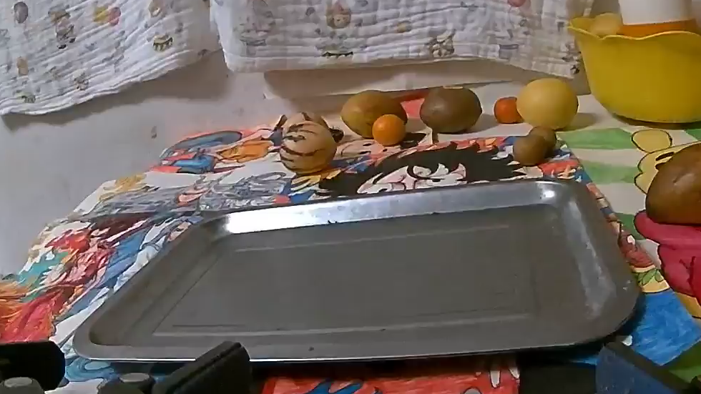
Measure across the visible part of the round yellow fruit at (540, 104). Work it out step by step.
Real size ≈ 6.3 cm
Endpoints: (517, 104), (577, 104)
Size in the image = 577 − 517 = 60 px
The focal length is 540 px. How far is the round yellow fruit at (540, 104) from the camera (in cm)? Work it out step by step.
Distance = focal length × real size ÷ size in the image = 540 × 6.3 ÷ 60 = 56.7 cm
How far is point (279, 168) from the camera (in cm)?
54.4
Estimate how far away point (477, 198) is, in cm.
38.8
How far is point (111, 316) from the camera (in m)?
0.289
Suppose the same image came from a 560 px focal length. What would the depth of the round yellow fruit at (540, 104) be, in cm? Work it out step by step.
Distance = focal length × real size ÷ size in the image = 560 × 6.3 ÷ 60 = 58.8 cm
